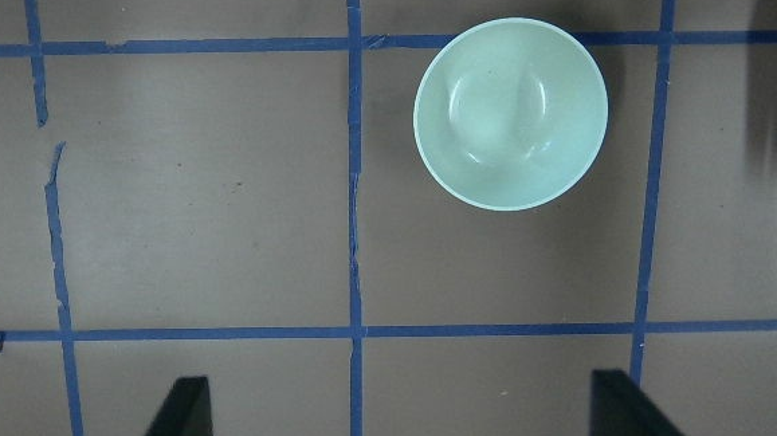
i need the depth for the green bowl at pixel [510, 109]
a) 47.8 cm b) 91.7 cm
-> a) 47.8 cm
Which vertical adjustment, up or down in the camera picture, aims the jaws straight at the green bowl?
a) up b) down
-> a) up
gripper to the green bowl: go left or go right?
a) right b) left
-> a) right
